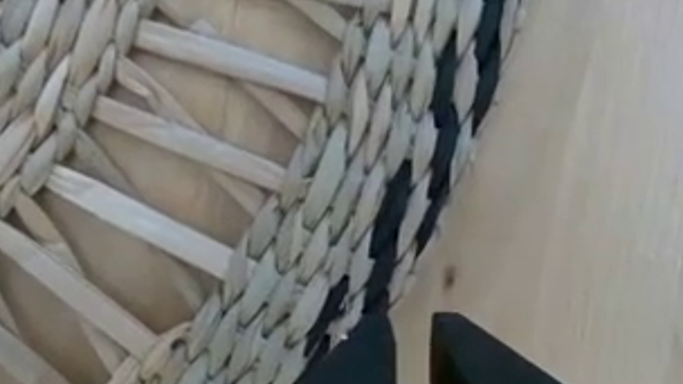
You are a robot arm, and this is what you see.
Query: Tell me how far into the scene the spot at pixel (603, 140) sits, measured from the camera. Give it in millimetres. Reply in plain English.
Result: Looking through the camera, the spot at pixel (603, 140) is about 142 mm away.
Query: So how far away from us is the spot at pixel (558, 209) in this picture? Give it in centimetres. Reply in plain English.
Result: The spot at pixel (558, 209) appears at a camera distance of 14.0 cm.
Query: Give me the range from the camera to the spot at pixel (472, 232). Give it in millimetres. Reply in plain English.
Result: In camera coordinates, the spot at pixel (472, 232) has a depth of 137 mm.
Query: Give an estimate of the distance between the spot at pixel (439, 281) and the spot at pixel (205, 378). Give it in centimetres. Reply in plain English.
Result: The distance separating the spot at pixel (439, 281) and the spot at pixel (205, 378) is roughly 4.6 cm.
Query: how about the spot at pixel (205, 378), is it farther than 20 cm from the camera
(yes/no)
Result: no
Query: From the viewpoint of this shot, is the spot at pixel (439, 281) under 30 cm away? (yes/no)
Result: yes
